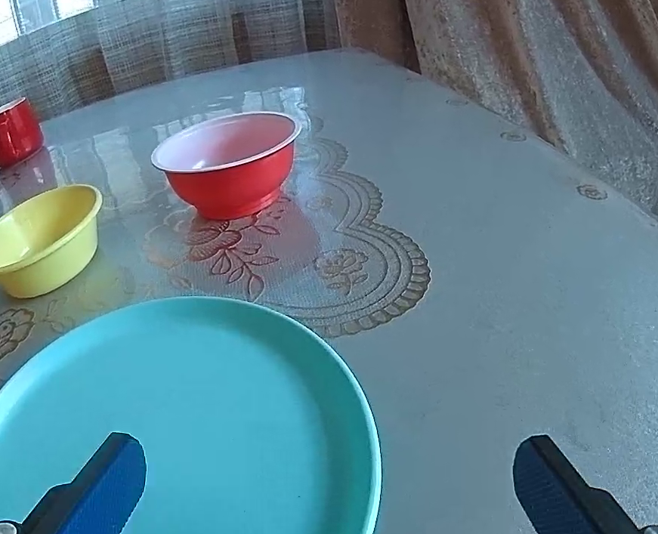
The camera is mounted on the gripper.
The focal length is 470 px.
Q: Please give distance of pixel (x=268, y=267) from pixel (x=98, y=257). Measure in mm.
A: My estimate is 144 millimetres.
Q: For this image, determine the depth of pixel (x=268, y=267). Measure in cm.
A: Around 29.1 centimetres.
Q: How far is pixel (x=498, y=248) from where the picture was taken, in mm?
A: Depth: 284 millimetres.
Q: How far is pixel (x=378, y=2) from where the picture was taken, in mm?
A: Roughly 924 millimetres from the viewpoint.
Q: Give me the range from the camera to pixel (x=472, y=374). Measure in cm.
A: Depth: 20.8 centimetres.
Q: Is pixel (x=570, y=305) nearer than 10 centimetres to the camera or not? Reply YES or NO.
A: NO.
